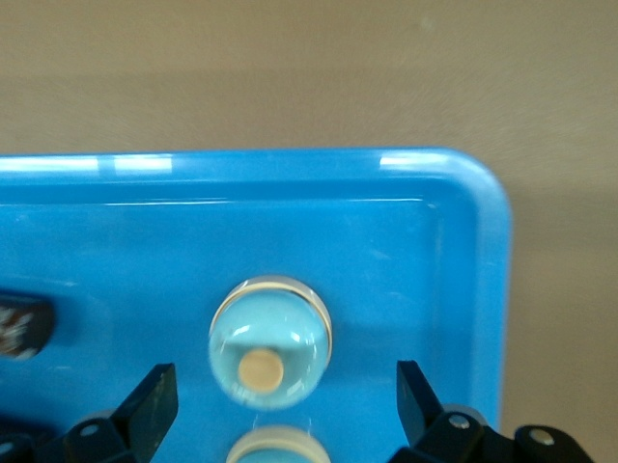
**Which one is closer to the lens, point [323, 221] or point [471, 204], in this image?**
Point [471, 204].

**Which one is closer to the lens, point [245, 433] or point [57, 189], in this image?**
Point [57, 189].

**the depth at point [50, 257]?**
20.6 cm.

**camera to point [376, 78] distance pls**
19.0 cm.

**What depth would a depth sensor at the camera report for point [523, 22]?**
18.4 cm.

